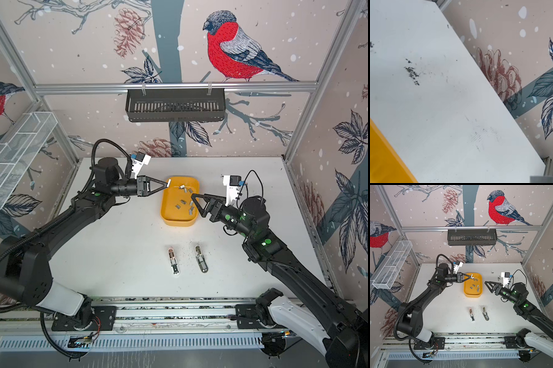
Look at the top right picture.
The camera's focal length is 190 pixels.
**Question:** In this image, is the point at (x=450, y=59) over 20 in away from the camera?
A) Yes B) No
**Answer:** A)

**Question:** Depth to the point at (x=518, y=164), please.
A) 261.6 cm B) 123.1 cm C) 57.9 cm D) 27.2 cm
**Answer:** C)

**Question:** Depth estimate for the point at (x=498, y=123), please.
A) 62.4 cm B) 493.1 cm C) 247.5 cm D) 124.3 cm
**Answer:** A)

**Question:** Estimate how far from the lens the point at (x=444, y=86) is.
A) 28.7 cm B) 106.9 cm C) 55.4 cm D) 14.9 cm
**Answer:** C)

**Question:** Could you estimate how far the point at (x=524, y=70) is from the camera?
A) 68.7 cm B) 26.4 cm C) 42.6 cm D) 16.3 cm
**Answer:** A)

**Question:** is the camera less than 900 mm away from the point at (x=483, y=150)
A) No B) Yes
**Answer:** B)

